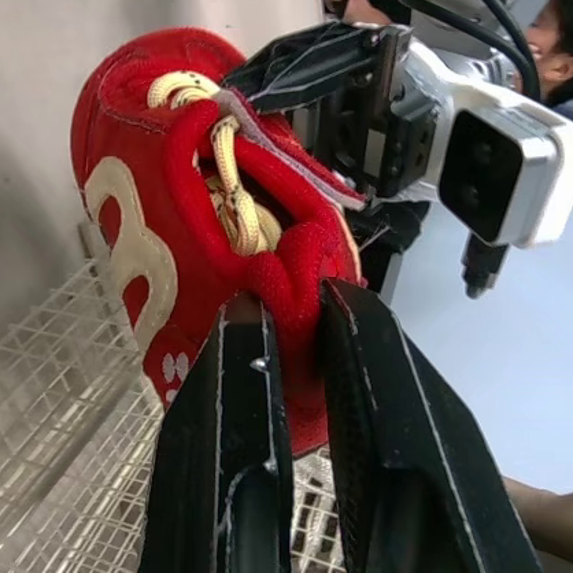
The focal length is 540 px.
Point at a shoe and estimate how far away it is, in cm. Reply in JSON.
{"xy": [210, 202], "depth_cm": 11.0}
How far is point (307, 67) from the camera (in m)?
0.164
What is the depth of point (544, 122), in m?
0.181
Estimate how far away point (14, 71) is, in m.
0.245
